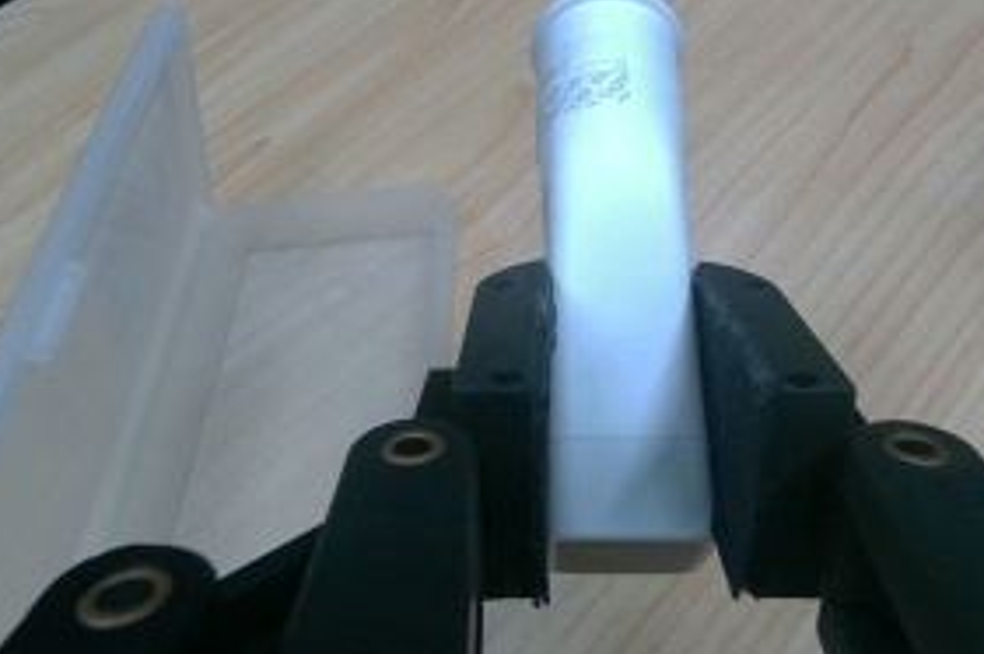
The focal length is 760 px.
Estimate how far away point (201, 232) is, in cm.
21.9
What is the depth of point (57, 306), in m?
0.127
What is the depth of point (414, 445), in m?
0.075
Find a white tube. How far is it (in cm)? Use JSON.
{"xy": [614, 253], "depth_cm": 10.4}
